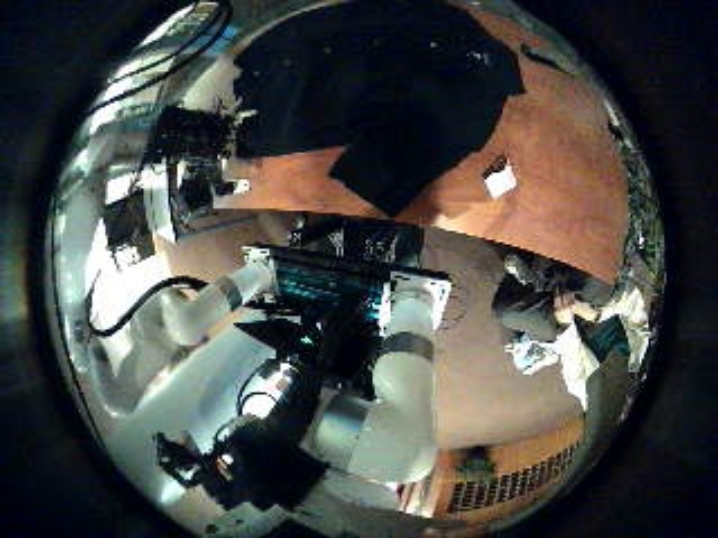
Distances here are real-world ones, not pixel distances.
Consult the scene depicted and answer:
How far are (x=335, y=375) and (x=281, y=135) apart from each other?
1.607 ft

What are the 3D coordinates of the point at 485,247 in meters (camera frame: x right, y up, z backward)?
(0.775, 0.100, -0.833)

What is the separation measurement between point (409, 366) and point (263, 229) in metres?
1.501

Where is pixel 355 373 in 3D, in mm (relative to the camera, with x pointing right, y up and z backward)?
(5, -235, -329)

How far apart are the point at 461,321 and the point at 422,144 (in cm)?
123.4

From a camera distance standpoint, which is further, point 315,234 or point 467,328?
point 467,328

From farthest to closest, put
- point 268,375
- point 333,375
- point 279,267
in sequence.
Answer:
point 279,267, point 333,375, point 268,375

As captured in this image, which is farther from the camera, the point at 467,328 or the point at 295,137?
the point at 467,328

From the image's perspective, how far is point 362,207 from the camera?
277 millimetres

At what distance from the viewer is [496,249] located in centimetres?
80.9

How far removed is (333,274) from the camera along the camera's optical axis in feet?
1.370

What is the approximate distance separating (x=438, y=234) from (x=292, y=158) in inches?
34.49

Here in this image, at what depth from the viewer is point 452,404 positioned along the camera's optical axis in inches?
56.47

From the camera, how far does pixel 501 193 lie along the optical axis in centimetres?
18.8

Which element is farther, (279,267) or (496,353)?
(496,353)

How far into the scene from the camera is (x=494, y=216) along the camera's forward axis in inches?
8.05

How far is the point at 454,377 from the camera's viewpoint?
4.171 feet

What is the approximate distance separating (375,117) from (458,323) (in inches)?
51.37

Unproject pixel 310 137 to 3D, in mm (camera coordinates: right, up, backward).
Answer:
(-75, 225, -251)

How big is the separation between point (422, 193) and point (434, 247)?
0.805 meters

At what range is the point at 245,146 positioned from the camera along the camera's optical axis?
0.299m

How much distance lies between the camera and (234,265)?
174.2 centimetres

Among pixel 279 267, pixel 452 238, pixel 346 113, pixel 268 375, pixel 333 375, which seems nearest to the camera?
pixel 346 113
